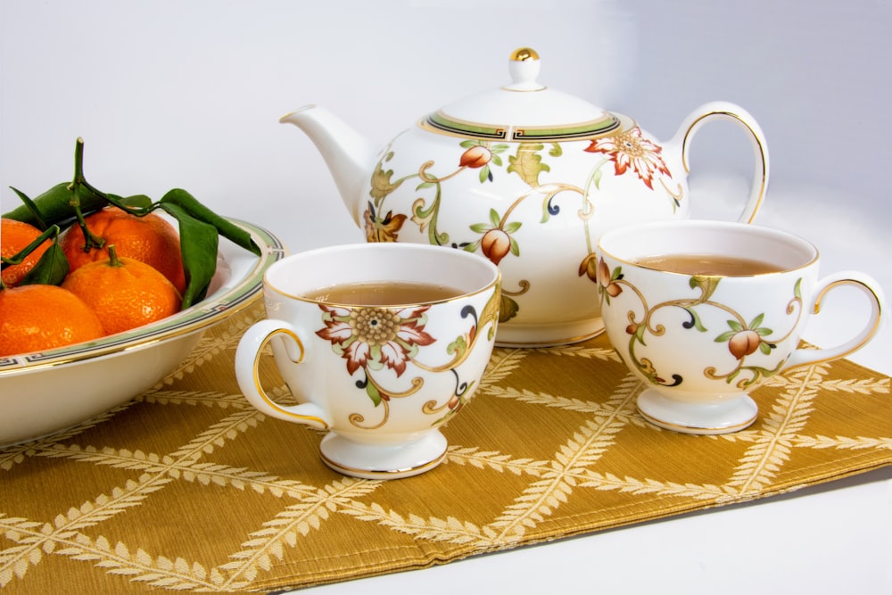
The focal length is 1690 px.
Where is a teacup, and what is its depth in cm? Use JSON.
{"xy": [715, 314], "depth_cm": 68.0}
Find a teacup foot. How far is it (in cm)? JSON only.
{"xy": [383, 457], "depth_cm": 67.7}
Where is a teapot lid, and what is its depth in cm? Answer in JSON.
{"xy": [523, 110], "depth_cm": 78.1}
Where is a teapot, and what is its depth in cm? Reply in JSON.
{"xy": [522, 191], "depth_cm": 75.9}
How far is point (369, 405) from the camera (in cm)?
65.1
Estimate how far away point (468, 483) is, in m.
0.67
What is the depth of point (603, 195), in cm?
76.6
